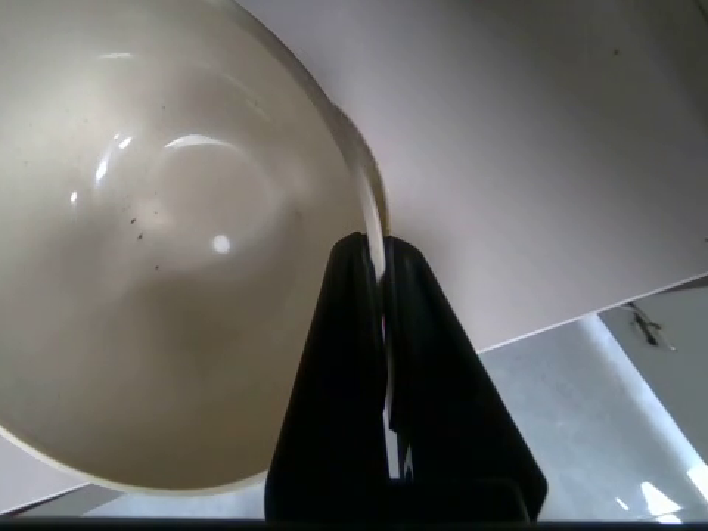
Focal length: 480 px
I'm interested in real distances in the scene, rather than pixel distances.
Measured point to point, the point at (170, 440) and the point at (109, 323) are 0.052 m apart.
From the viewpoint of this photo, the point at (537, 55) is 0.211 m away.
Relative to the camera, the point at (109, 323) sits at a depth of 0.183 m.
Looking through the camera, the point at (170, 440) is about 0.165 m away.
